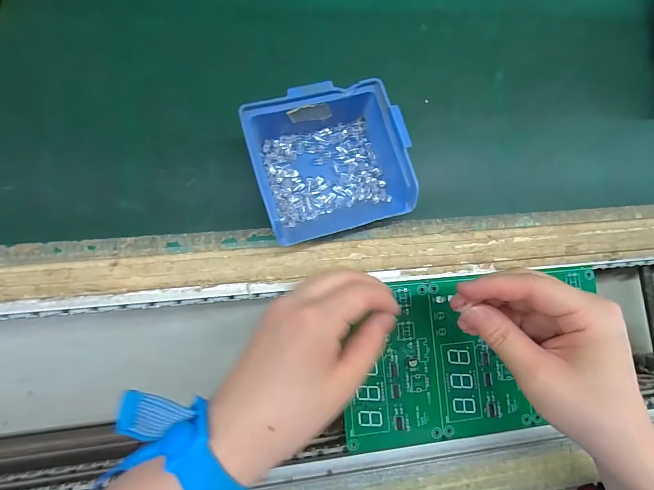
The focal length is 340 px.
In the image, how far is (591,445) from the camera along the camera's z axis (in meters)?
0.176

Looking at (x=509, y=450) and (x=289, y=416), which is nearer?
(x=289, y=416)

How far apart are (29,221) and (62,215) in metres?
0.019

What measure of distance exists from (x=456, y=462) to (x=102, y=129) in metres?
0.373

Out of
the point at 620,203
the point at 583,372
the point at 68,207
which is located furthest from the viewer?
the point at 620,203

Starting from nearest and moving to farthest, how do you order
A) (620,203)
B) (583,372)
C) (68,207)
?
(583,372) < (68,207) < (620,203)

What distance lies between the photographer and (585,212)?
0.934ft

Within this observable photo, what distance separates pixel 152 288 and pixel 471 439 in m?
0.268

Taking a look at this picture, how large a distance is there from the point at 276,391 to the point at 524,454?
0.712 feet

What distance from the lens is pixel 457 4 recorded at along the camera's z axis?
0.302m

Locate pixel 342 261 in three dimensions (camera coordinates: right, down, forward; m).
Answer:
(0.013, 0.013, 0.266)

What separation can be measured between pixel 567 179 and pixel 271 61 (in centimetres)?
27.2

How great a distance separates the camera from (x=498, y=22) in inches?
11.85

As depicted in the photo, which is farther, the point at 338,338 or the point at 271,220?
the point at 271,220

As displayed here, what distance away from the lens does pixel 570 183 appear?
28.9 centimetres

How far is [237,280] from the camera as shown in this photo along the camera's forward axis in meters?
0.259

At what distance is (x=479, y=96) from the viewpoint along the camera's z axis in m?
0.293

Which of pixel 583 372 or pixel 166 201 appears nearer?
pixel 583 372

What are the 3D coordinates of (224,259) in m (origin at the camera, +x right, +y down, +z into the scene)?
(-0.075, 0.011, 0.258)

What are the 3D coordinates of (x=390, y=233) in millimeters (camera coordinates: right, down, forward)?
(51, -9, 269)

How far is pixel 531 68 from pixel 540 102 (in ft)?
0.105

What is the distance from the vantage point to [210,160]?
268 millimetres

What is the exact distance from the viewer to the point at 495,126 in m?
0.294
